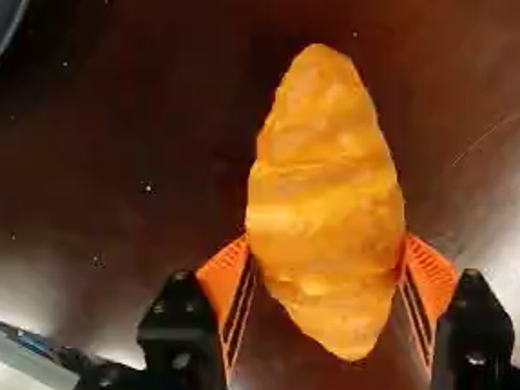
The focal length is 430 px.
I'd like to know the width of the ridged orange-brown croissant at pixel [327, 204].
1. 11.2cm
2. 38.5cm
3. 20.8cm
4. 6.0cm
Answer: 4. 6.0cm
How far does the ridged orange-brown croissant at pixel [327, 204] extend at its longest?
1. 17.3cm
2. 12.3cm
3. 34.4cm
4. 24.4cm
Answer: 2. 12.3cm
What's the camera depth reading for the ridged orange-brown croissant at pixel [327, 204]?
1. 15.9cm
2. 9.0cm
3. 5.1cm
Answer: 1. 15.9cm
